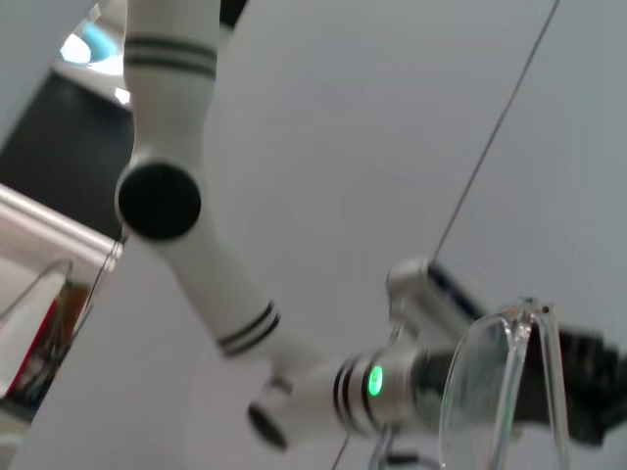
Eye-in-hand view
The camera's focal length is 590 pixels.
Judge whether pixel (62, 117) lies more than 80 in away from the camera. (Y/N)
Y.
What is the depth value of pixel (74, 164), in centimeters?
About 481 cm.
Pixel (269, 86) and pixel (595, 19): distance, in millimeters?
About 448 mm, straight-line.
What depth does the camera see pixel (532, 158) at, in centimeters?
Close to 80 cm.
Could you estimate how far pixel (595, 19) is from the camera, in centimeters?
The camera is 81 cm from pixel (595, 19).
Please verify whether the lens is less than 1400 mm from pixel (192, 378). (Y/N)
Y.
